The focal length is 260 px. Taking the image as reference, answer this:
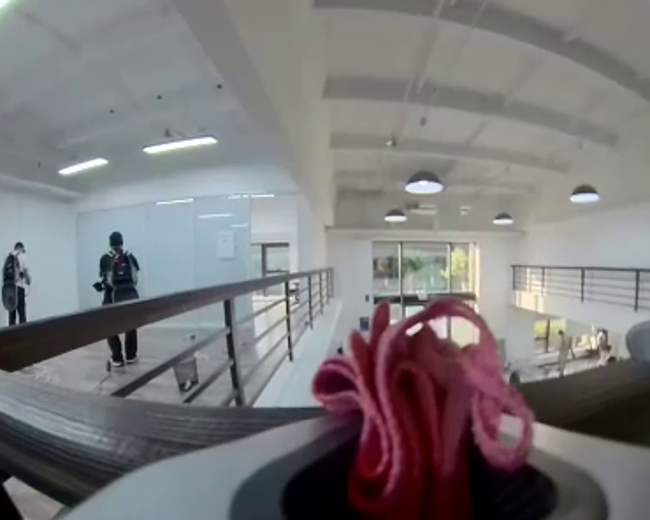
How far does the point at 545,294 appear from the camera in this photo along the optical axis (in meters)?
5.247

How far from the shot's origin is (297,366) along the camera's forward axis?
8.329ft

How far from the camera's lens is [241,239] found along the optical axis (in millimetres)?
4719

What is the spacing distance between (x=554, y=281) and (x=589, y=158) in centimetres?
317.7

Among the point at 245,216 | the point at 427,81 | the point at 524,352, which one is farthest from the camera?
the point at 524,352

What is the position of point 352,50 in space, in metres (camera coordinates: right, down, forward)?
(0.177, -2.598, 2.853)

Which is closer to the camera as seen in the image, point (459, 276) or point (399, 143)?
point (399, 143)

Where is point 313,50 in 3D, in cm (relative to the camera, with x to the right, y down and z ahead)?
(-26.7, -237.7, 268.0)

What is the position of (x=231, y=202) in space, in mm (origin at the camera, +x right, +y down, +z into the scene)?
(-1673, -1000, 4777)

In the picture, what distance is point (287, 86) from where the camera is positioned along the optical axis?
1.983m

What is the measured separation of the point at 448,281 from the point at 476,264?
1026mm

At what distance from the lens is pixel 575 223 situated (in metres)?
4.330

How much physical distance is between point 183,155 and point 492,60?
5229 mm

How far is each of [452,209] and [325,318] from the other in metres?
4.149

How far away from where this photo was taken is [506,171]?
17.102 feet

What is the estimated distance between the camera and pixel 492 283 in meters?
6.779

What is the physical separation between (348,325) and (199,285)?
426.9cm

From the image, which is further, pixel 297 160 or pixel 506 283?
pixel 506 283

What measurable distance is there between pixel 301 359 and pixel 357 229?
5.103 meters

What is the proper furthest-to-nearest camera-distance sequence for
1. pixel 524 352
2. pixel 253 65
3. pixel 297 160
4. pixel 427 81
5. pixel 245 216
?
pixel 524 352
pixel 245 216
pixel 427 81
pixel 297 160
pixel 253 65

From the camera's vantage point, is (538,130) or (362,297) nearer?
(538,130)

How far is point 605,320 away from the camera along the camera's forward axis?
10.860 ft

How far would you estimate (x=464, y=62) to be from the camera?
8.709ft
